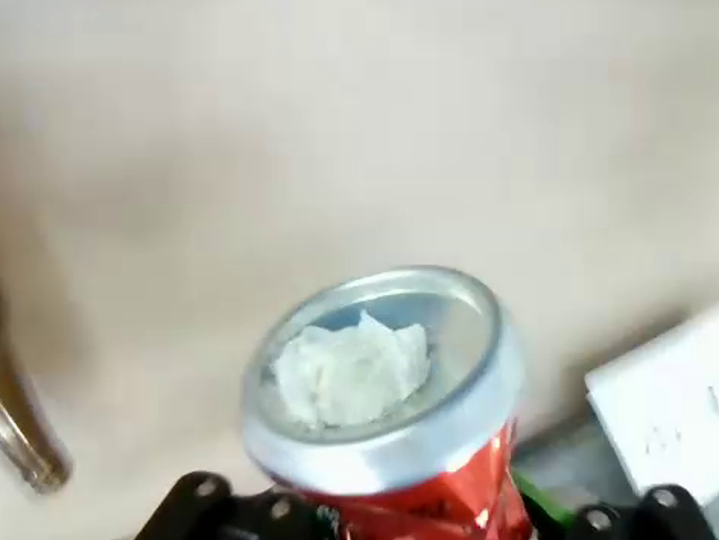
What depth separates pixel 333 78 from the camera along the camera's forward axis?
21.5 centimetres

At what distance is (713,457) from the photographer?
27.4cm

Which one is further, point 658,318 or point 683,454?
point 658,318

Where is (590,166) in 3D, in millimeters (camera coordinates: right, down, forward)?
(121, -56, 269)

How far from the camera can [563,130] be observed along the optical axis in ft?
0.841

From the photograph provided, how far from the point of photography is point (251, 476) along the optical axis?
28.1 cm

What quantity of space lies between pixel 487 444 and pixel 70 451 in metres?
0.235

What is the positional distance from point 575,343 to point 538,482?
0.291 feet

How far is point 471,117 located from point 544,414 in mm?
201

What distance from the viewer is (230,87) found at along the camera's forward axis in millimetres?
204

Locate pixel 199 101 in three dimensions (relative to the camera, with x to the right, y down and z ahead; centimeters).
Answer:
(-6.2, -6.6, 20.2)

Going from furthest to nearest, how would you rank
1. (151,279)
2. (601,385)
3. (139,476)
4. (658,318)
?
(658,318) → (601,385) → (139,476) → (151,279)

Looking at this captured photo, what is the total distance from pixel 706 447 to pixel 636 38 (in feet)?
0.794

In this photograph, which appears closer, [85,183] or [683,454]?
[85,183]

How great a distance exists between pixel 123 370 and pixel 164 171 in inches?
3.70

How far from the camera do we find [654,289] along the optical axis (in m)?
0.323

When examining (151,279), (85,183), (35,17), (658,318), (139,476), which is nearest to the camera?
(35,17)

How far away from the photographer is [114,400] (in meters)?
0.239

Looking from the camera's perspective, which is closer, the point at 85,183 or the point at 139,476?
the point at 85,183

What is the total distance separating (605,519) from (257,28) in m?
0.197

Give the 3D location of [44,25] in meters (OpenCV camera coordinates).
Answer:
(-0.119, -0.094, 0.170)

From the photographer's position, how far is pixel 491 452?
90mm

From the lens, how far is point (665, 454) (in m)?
0.277
